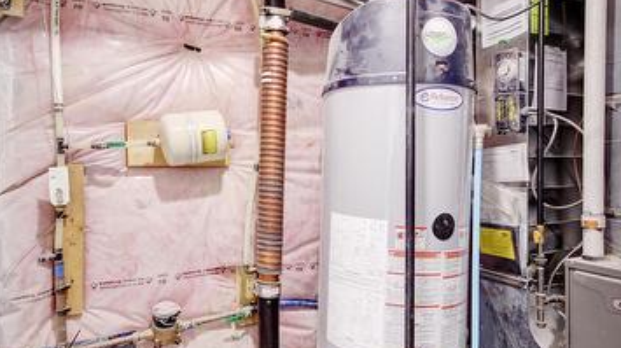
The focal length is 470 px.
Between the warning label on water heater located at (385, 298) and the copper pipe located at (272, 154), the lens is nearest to the warning label on water heater.
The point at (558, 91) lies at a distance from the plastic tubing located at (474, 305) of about 1.0m.
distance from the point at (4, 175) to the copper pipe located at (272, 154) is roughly 0.9m
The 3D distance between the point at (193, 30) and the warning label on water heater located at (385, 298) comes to 1.2m.
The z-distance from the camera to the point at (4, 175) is 1.5m.
